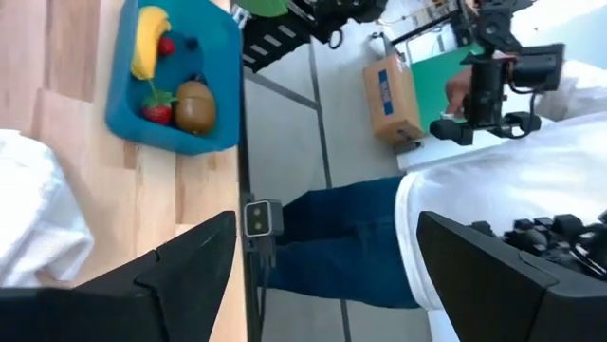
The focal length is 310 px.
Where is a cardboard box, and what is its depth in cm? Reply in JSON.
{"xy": [391, 95], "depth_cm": 301.8}
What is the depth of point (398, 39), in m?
3.98
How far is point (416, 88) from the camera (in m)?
3.36
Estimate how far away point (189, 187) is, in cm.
37.0
